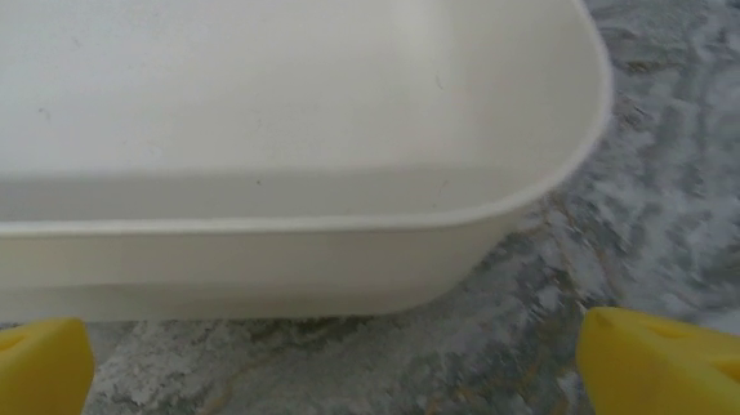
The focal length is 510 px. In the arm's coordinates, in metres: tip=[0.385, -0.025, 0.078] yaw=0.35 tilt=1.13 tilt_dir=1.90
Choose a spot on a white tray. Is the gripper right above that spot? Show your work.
White tray: at (248, 76)
Spot straight below the gripper: (328, 409)
Error right in the image: about -0.032 m
Error up in the image: about 0.123 m
Image right, in the arm's axes = (cos(yaw), sin(yaw)) = (cos(0.35), sin(0.35)) = (0.939, 0.343)
Image up, in the arm's axes = (-sin(yaw), cos(yaw)) = (-0.343, 0.939)
Move = error right * image right + error up * image up = -0.032 * (0.939, 0.343) + 0.123 * (-0.343, 0.939) = (-0.072, 0.105) m
Target = tip + move = (0.385, -0.025) + (-0.072, 0.105) = (0.313, 0.080) m
Distance to move = sqrt((-0.072)^2 + 0.105^2) = 0.127 m
Lined up (within 0.02 m)? 0.127 >= 0.02, so no
